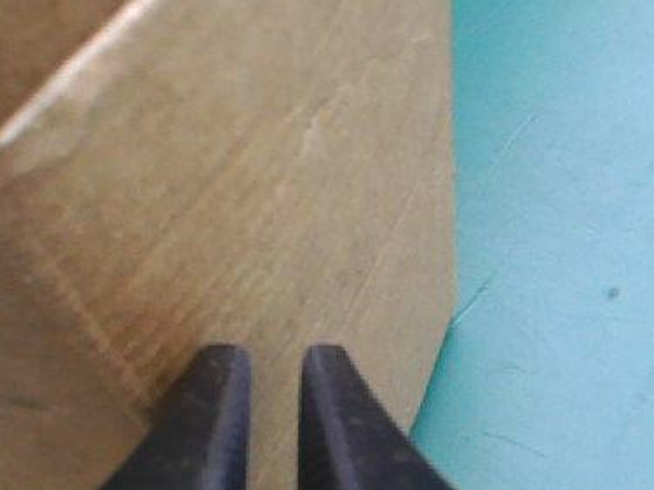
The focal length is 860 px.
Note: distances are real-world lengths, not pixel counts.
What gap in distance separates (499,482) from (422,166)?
0.324ft

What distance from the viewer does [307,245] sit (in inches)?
5.73

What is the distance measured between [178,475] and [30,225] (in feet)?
0.09

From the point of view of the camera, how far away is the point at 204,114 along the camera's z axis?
4.14 inches

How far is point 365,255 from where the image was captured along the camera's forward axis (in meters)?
0.18

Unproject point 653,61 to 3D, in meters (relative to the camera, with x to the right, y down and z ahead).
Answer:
(0.109, -0.062, 0.297)

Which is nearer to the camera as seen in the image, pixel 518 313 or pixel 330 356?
pixel 330 356

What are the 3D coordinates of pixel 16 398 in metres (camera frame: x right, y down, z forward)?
(-0.042, 0.021, 0.115)

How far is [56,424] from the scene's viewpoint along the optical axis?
11.8cm

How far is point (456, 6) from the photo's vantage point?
32.1 centimetres

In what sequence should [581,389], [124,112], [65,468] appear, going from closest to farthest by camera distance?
1. [124,112]
2. [65,468]
3. [581,389]

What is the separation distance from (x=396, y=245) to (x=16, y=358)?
10.9 centimetres

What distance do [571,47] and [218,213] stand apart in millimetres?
224

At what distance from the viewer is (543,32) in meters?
0.31

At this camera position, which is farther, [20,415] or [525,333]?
[525,333]

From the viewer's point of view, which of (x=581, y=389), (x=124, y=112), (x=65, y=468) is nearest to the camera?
(x=124, y=112)

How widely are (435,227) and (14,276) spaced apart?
0.16 meters

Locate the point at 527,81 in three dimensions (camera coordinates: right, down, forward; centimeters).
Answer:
(6.9, -5.7, 30.2)

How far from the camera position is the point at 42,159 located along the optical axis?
8.1 centimetres

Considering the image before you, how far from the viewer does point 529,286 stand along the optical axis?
0.27 meters

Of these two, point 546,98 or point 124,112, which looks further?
point 546,98

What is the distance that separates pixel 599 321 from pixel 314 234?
0.14m

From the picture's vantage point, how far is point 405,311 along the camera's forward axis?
218 mm
